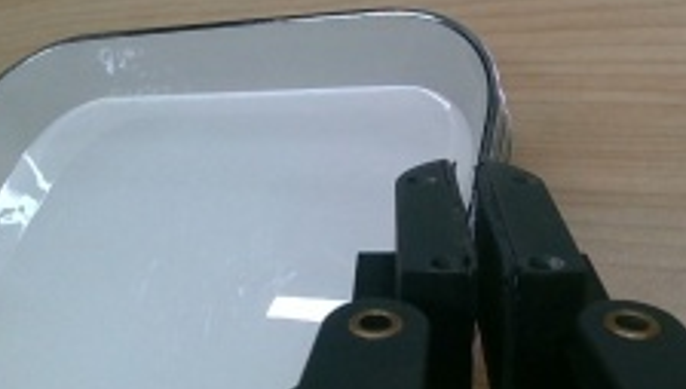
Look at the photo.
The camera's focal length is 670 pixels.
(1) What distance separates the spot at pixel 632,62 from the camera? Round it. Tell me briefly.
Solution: Maybe 15 cm.
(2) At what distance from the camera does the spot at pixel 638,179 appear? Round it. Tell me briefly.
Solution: 14 cm, roughly.
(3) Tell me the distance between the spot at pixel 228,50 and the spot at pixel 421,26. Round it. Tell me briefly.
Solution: Around 6 cm.
